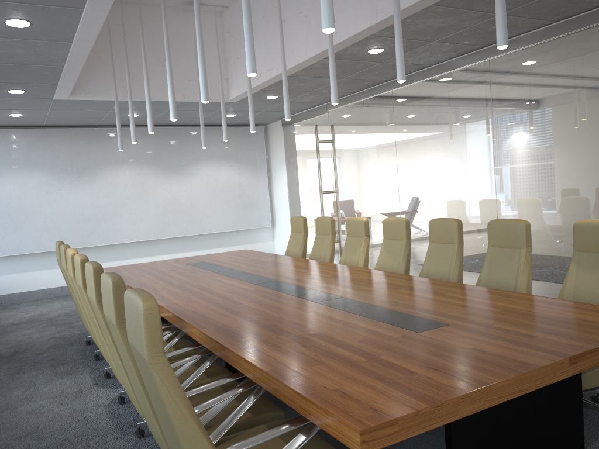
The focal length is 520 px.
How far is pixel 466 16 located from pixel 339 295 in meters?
3.30

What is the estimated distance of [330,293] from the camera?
4542 mm

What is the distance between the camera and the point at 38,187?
1038 centimetres

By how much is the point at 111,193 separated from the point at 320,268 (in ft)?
21.9

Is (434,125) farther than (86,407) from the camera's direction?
Yes

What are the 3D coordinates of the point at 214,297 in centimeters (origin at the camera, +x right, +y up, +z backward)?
(-77, -67, -473)

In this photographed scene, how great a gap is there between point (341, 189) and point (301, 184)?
159 centimetres

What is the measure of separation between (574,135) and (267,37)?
4351 millimetres

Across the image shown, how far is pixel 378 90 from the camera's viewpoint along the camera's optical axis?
8.87 m

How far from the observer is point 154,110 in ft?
31.8

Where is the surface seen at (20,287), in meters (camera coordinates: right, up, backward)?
(-5.62, -1.27, -10.44)

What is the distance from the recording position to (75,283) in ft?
16.5

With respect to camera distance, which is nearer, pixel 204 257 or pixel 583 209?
pixel 583 209

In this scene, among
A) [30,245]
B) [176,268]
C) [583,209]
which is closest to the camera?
[583,209]

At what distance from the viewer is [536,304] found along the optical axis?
11.9 feet

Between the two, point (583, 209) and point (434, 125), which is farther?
point (434, 125)

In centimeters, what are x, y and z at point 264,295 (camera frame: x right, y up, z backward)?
(-32, -64, -466)

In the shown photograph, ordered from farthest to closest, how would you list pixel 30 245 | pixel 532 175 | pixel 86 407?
1. pixel 30 245
2. pixel 532 175
3. pixel 86 407

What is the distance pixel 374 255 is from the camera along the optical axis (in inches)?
373

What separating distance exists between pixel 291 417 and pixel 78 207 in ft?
26.9

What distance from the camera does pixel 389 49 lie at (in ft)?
21.5

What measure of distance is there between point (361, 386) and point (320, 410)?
0.27 metres

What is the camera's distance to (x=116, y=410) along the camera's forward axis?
459 cm
